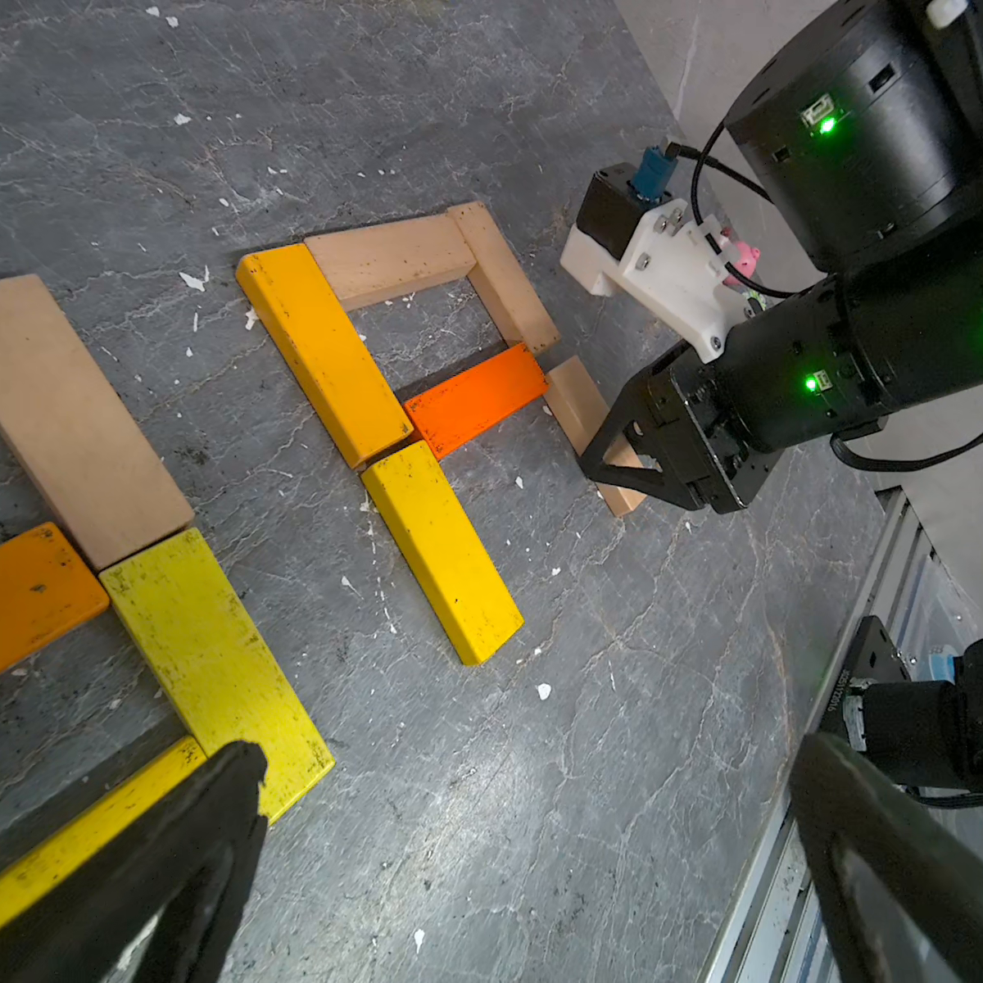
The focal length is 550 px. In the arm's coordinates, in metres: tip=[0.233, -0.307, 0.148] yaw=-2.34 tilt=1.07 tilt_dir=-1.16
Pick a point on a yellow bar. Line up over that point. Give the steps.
Yellow bar: pixel (421, 509)
Spot straight below the gripper: (321, 777)
Error right in the picture ≈ 0.024 m
Error up in the picture ≈ 0.094 m
Picture right, in the arm's axes = (cos(yaw), sin(yaw)) = (cos(-2.34), sin(-2.34)) = (-0.696, -0.718)
Picture up, in the arm's axes = (-sin(yaw), cos(yaw)) = (0.718, -0.696)
Move = error right * picture right + error up * picture up = 0.024 * (-0.696, -0.718) + 0.094 * (0.718, -0.696) = (0.051, -0.083) m
Target = tip + move = (0.233, -0.307) + (0.051, -0.083) = (0.284, -0.390) m
Distance to move = sqrt(0.051^2 + (-0.083)^2) = 0.097 m
Lined up before moving (within 0.02 m)? 0.097 >= 0.02, so no
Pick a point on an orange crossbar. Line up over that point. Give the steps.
Orange crossbar: pixel (503, 383)
Spot straight below the gripper: (321, 777)
Error right in the picture ≈ 0.062 m
Error up in the picture ≈ 0.170 m
Picture right, in the arm's axes = (cos(yaw), sin(yaw)) = (cos(-2.34), sin(-2.34)) = (-0.696, -0.718)
Picture up, in the arm's axes = (-sin(yaw), cos(yaw)) = (0.718, -0.696)
Move = error right * picture right + error up * picture up = 0.062 * (-0.696, -0.718) + 0.170 * (0.718, -0.696) = (0.079, -0.163) m
Target = tip + move = (0.233, -0.307) + (0.079, -0.163) = (0.312, -0.470) m
Distance to move = sqrt(0.079^2 + (-0.163)^2) = 0.181 m
Lined up before moving (within 0.02 m)? 0.181 >= 0.02, so no
